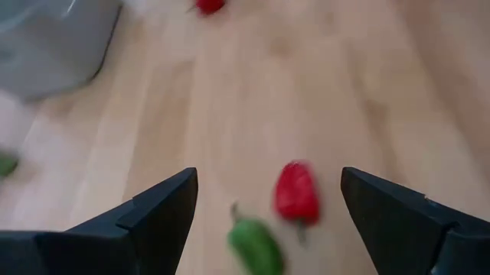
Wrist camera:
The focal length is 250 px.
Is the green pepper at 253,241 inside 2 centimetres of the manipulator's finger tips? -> No
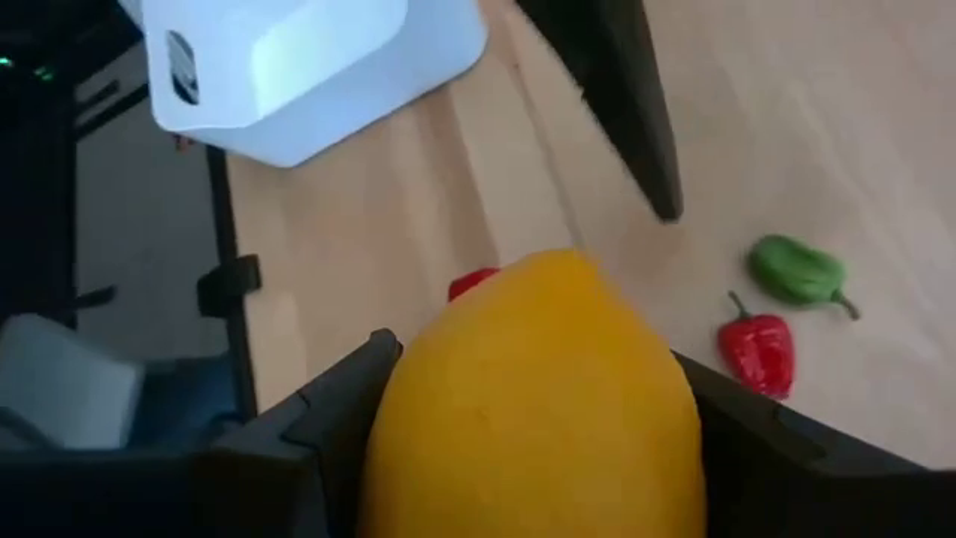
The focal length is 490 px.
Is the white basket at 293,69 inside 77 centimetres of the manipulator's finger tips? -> Yes
